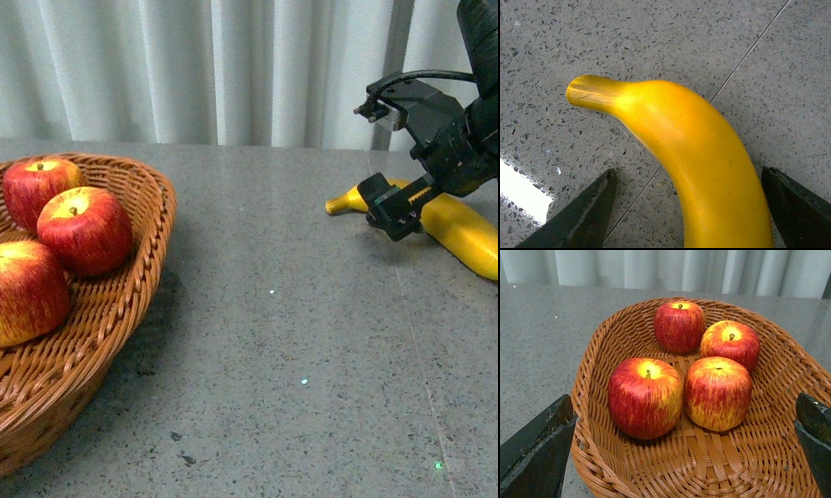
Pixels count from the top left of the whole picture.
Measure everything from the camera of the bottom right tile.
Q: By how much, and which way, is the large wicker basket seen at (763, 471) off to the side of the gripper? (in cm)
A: right: 8.3
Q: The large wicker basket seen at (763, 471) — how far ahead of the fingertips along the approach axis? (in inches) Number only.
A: 2.5
